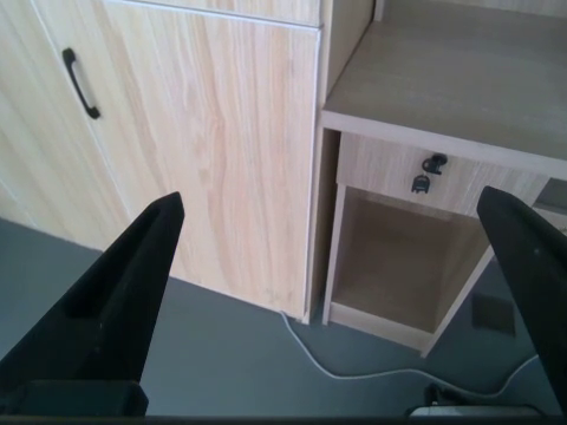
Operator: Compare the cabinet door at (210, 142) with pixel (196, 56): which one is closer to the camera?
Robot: pixel (196, 56)
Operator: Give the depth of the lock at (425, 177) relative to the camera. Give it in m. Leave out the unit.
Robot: 0.564
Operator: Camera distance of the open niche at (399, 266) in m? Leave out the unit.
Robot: 1.052
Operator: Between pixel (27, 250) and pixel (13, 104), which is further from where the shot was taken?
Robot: pixel (27, 250)
